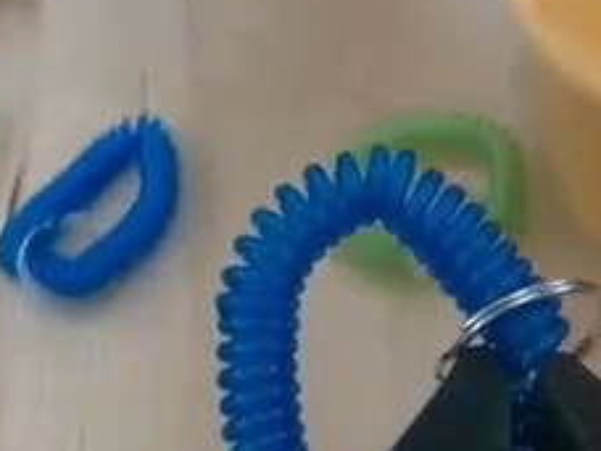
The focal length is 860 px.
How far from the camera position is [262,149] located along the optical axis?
24.5 cm

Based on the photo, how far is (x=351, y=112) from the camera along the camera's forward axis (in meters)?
0.244

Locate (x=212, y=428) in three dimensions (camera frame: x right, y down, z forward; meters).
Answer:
(-0.020, 0.048, 0.207)

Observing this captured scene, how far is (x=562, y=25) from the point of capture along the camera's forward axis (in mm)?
232

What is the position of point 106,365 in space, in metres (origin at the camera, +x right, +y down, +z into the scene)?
(-0.047, 0.035, 0.221)

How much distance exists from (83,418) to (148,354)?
0.84 inches

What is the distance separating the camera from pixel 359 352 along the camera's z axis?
205mm

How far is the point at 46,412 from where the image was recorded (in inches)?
8.56

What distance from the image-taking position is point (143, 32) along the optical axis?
0.281 meters

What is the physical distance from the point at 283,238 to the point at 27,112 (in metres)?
0.177

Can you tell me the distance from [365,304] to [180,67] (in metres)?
0.102

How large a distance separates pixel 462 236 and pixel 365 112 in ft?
0.449

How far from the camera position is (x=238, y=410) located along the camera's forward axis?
0.395 ft

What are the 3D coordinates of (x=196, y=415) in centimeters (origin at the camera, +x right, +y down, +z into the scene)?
(-2.4, 4.6, 20.9)

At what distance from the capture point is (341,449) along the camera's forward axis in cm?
19.3

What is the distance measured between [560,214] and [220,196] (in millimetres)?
92

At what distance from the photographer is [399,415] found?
0.635 feet

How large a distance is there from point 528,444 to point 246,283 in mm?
46
